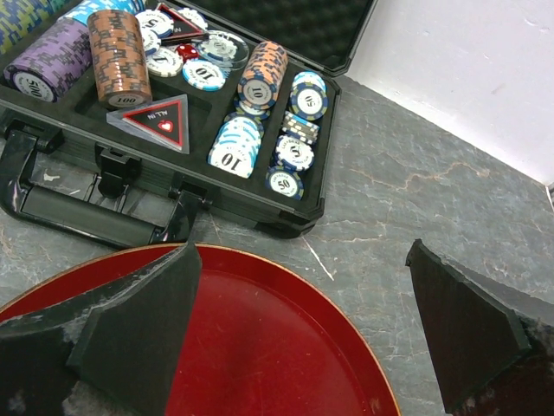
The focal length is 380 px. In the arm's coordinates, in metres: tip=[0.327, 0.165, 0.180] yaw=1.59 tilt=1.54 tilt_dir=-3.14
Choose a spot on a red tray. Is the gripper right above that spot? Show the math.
Red tray: at (278, 359)
Where the gripper would land: (217, 359)
Error right in the picture ~ 0.046 m
Error up in the picture ~ 0.005 m
Picture right, in the arm's axes = (cos(yaw), sin(yaw)) = (cos(1.59), sin(1.59)) = (-0.019, 1.000)
Picture up, in the arm's axes = (-sin(yaw), cos(yaw)) = (-1.000, -0.019)
Move = error right * picture right + error up * picture up = 0.046 * (-0.019, 1.000) + 0.005 * (-1.000, -0.019) = (-0.006, 0.046) m
Target = tip + move = (0.327, 0.165) + (-0.006, 0.046) = (0.321, 0.211) m
Length of the move = sqrt((-0.006)**2 + 0.046**2) = 0.046 m
Lined up (within 0.02 m)? 0.046 >= 0.02, so no
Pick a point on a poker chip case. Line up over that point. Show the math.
Poker chip case: at (61, 129)
Where the gripper would land: (217, 359)
Error right in the picture ~ -0.144 m
Error up in the picture ~ 0.131 m
Picture right, in the arm's axes = (cos(yaw), sin(yaw)) = (cos(1.59), sin(1.59)) = (-0.019, 1.000)
Picture up, in the arm's axes = (-sin(yaw), cos(yaw)) = (-1.000, -0.019)
Move = error right * picture right + error up * picture up = -0.144 * (-0.019, 1.000) + 0.131 * (-1.000, -0.019) = (-0.128, -0.146) m
Target = tip + move = (0.327, 0.165) + (-0.128, -0.146) = (0.199, 0.019) m
Length of the move = sqrt((-0.128)**2 + (-0.146)**2) = 0.194 m
Lined up to begin with (within 0.02 m)? 0.194 >= 0.02, so no
